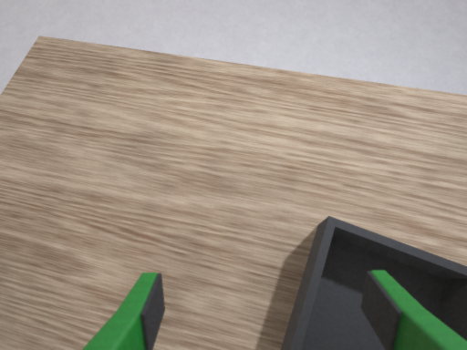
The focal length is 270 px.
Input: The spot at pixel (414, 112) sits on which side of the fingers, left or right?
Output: Right
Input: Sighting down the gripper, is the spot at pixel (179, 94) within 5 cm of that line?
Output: No
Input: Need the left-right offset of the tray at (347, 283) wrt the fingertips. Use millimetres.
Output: Right by 59 mm
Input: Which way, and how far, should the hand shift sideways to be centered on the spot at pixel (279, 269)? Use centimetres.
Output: Right by 1.9 cm
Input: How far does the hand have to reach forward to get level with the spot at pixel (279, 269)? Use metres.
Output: 0.069 m
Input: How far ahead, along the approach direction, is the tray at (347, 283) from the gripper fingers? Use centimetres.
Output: 5.9 cm
